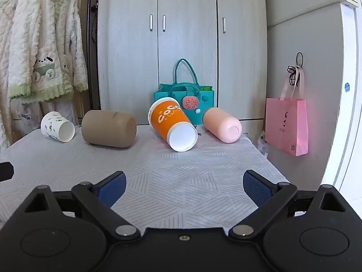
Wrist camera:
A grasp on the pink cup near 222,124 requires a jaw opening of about 2.3 inches.
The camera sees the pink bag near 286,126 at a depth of 35.1 inches.
